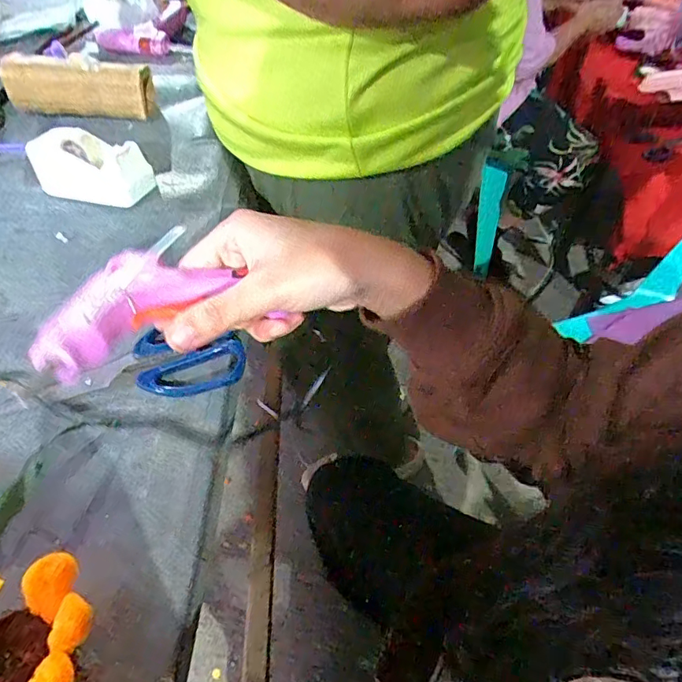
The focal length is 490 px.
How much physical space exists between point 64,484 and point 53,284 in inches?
7.24

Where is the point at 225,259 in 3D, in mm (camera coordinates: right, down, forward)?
(-66, -47, 280)

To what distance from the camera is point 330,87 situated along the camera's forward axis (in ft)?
1.186

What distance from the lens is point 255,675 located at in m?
0.763

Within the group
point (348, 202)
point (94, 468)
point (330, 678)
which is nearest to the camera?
point (94, 468)

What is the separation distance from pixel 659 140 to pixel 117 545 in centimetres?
122.3

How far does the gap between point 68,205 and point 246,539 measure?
778 mm

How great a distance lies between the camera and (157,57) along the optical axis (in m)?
0.641

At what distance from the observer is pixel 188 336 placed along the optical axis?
0.246 metres

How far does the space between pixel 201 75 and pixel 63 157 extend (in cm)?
14.5

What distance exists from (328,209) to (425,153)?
99mm

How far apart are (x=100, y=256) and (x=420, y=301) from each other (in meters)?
0.289

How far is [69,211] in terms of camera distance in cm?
44.3

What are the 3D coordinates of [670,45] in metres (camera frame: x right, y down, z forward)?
(0.889, -0.797, 1.324)

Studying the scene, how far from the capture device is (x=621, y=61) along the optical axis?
1358mm

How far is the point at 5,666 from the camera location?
23.1cm

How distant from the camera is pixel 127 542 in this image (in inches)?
11.05

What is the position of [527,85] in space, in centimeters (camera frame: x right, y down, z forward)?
(42.3, -58.1, 111.7)

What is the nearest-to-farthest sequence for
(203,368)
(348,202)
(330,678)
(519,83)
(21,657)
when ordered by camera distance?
(21,657), (203,368), (348,202), (330,678), (519,83)

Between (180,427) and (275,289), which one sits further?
(180,427)

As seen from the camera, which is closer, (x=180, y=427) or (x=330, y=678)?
(x=180, y=427)

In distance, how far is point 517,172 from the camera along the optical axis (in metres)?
1.141

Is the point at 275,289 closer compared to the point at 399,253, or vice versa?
the point at 275,289
